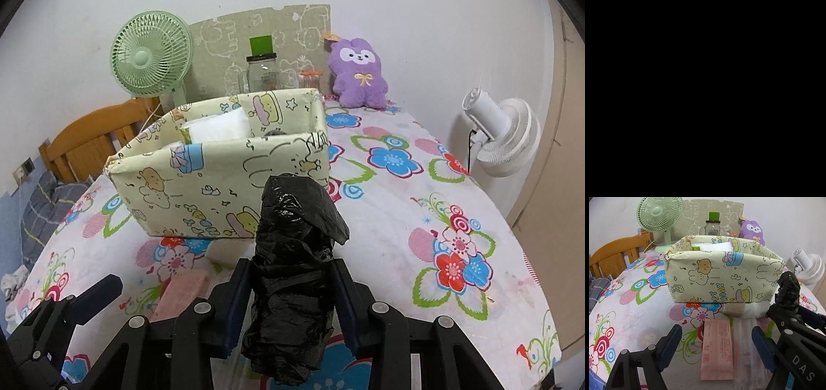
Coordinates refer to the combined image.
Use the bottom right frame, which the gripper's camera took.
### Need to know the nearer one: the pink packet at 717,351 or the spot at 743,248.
The pink packet at 717,351.

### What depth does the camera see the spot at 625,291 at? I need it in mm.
Approximately 229 mm.

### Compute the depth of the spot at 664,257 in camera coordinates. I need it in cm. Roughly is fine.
Approximately 13 cm.

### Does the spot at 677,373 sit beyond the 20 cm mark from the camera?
Nope.

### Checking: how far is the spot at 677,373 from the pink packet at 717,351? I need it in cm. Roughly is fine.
Approximately 6 cm.

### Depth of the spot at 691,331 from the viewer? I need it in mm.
Approximately 154 mm.

